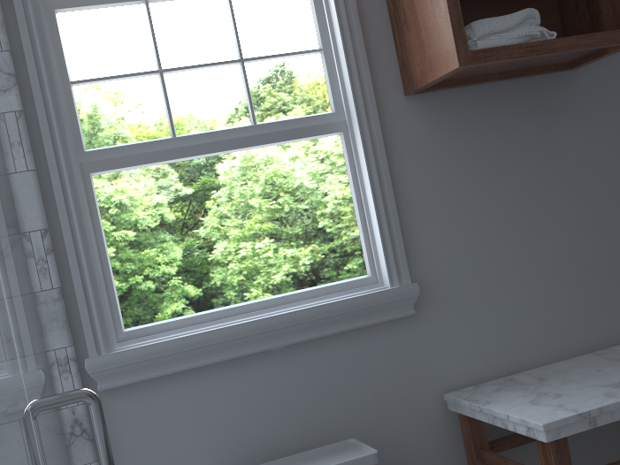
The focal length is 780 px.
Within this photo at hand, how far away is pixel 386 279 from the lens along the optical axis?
7.99ft

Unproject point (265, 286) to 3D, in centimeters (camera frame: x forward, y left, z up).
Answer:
(1453, 82, -101)

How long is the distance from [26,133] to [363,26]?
106 centimetres

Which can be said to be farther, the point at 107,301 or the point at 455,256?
the point at 455,256

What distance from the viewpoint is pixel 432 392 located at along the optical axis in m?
2.47

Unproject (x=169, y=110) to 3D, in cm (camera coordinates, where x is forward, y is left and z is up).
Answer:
(234, 42, 36)

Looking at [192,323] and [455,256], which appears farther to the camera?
[455,256]

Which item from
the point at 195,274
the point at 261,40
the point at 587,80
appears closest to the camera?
the point at 587,80

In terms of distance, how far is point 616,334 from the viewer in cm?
269

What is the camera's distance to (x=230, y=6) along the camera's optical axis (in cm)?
241

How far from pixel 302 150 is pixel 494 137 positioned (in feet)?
41.1

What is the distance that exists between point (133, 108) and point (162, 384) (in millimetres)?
13400

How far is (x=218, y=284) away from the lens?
14449 mm

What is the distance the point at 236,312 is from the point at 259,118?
516 inches

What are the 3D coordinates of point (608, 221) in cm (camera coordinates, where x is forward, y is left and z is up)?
(270, -102, 4)

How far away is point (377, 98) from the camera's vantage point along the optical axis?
246 cm

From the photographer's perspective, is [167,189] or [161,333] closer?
[161,333]

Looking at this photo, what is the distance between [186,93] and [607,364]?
532 inches

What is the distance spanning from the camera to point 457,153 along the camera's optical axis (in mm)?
2540

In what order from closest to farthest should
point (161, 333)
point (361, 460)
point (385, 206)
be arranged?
point (361, 460) → point (161, 333) → point (385, 206)

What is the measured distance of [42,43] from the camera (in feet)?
7.06

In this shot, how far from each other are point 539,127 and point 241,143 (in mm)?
1010

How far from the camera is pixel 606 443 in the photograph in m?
2.65
